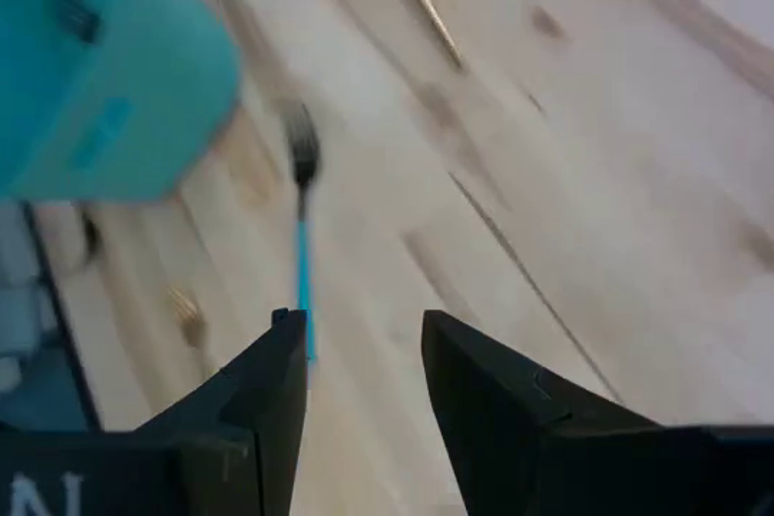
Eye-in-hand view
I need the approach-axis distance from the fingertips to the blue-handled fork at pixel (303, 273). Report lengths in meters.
0.186 m.
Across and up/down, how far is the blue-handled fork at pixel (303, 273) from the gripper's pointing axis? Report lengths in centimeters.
3.0 cm left; 6.4 cm down.
